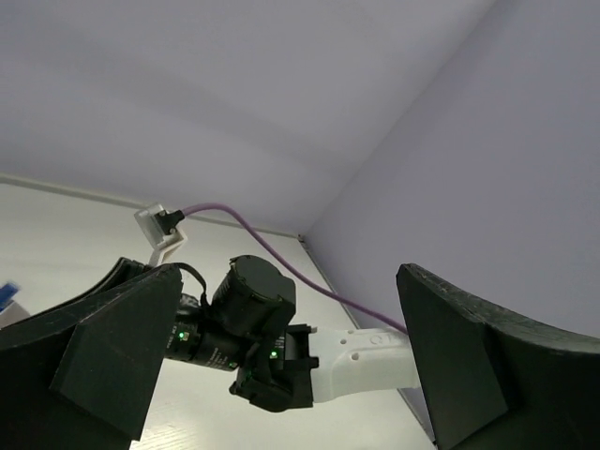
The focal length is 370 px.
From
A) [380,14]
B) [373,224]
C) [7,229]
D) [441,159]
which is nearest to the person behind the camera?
[7,229]

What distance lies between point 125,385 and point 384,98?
0.989 metres

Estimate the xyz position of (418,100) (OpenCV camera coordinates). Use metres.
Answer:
(0.322, -0.360, 1.015)

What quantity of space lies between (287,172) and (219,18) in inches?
16.65

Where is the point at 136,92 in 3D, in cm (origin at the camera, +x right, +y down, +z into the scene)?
(-30.5, -25.3, 66.8)

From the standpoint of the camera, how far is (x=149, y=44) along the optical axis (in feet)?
2.049

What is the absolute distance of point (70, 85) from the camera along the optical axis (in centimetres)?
61.2

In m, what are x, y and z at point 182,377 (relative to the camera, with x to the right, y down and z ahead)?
(-0.183, 0.224, 0.555)

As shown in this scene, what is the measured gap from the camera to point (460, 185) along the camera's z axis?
2.948ft

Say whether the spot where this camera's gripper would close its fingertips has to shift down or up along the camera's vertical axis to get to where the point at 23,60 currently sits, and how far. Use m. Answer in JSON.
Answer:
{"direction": "up", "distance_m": 0.278}

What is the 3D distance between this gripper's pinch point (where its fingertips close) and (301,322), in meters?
0.719

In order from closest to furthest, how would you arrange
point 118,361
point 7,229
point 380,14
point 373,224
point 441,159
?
point 118,361 → point 7,229 → point 380,14 → point 441,159 → point 373,224

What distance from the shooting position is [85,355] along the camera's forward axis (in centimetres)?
8.7

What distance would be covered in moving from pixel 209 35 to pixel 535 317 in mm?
847

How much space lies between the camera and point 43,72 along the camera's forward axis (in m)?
0.581

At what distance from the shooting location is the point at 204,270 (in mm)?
770

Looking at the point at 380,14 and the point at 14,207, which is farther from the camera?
the point at 380,14

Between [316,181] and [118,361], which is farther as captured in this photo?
[316,181]

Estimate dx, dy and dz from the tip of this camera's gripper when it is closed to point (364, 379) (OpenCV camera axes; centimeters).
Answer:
(6.7, 13.2, 21.4)

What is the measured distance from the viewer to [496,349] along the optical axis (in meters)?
0.076

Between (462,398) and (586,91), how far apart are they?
0.912 meters

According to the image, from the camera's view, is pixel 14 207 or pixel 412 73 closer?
pixel 14 207

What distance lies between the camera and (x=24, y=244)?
56.0 cm

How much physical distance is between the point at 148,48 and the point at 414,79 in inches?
26.23

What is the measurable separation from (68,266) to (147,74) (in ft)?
1.180

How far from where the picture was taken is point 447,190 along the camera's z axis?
0.919 m

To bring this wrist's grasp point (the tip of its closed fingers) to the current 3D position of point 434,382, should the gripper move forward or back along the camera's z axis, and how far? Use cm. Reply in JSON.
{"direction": "back", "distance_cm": 3.7}
